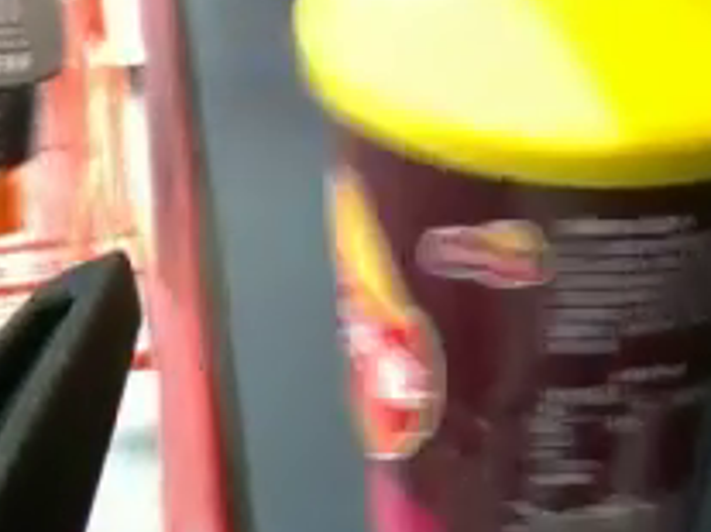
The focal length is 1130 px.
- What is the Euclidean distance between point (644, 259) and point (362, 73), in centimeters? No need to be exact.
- roughly 4cm
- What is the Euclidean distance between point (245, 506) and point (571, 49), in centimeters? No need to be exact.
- roughly 24cm
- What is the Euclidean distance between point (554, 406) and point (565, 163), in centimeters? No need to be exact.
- roughly 4cm
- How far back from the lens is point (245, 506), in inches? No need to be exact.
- roughly 14in
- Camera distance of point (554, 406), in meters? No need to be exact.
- roughly 0.15m
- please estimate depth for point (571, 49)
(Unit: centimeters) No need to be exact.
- roughly 14cm
